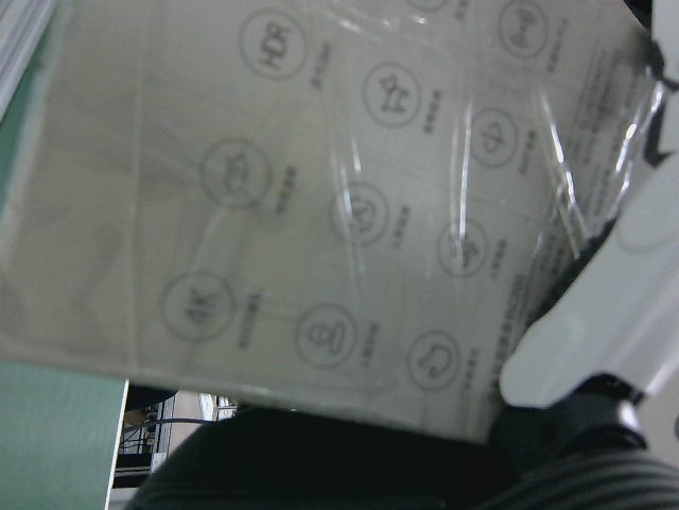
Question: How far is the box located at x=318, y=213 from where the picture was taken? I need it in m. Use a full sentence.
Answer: Along the camera's viewing axis, the box located at x=318, y=213 is 0.082 meters out.

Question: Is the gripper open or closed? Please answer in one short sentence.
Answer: The gripper appears to be closed on the plastic-wrapped package.

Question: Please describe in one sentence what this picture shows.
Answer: A close view shows a pale, flat-faced package in clear, shiny plastic wrap, printed with circled icons including "HDR" and "4K", beside white and black gripper parts.

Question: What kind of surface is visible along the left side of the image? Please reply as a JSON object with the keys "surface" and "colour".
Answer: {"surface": "flat, smooth surface", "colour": "green"}

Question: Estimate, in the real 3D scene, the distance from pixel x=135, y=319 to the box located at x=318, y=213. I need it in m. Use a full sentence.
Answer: The distance separating pixel x=135, y=319 and the box located at x=318, y=213 is roughly 0.033 meters.

